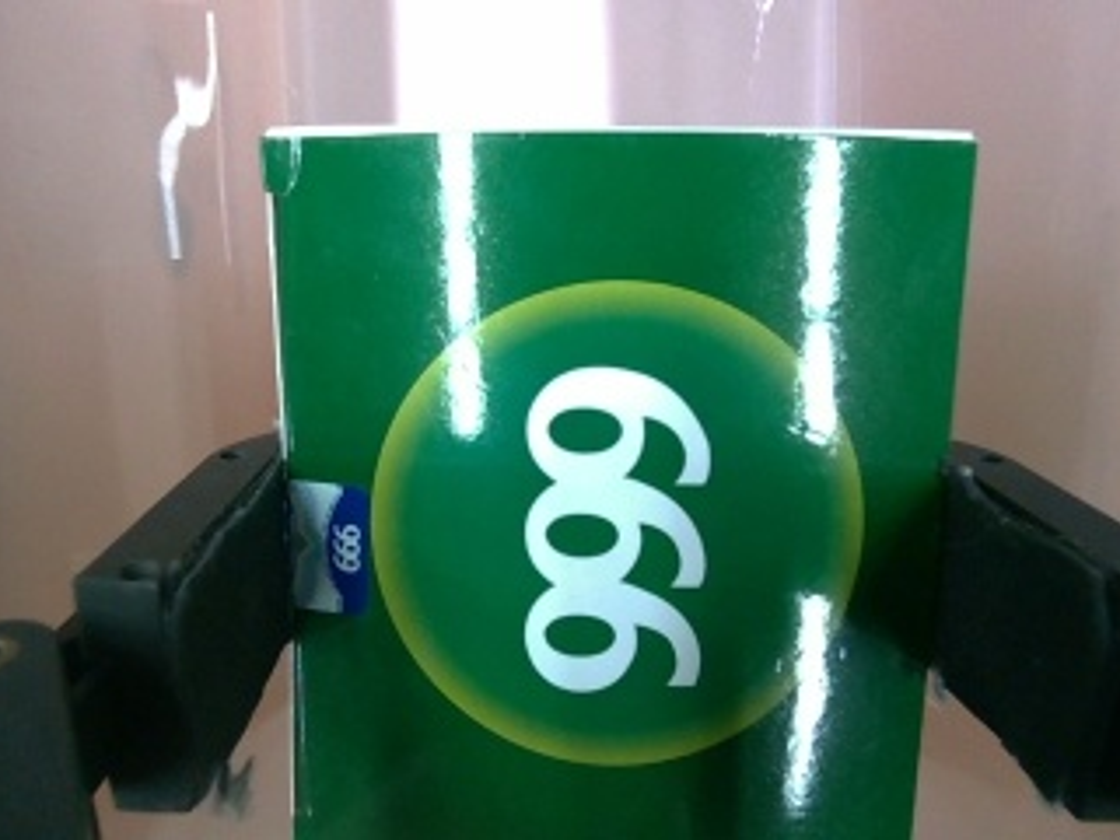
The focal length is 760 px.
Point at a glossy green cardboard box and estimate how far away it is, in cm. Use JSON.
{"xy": [617, 323], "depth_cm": 8.2}
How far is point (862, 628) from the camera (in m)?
0.09
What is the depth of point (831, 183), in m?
0.08
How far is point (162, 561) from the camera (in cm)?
6.7
